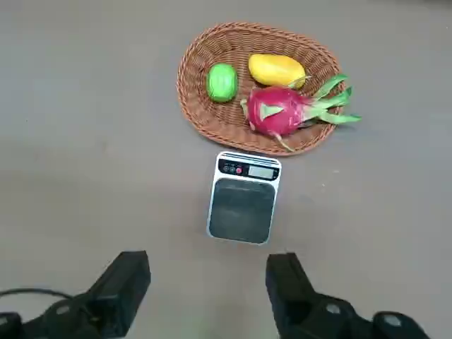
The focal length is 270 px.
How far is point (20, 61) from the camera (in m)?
0.624
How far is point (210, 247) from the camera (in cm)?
66.4
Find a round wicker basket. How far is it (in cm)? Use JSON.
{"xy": [205, 120], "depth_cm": 60.0}
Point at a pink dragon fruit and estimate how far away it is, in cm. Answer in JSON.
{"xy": [276, 111], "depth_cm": 49.6}
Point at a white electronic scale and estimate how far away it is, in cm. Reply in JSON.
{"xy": [243, 198], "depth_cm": 62.2}
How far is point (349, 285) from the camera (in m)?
0.666
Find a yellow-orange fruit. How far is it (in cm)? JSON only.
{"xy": [276, 70], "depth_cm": 54.6}
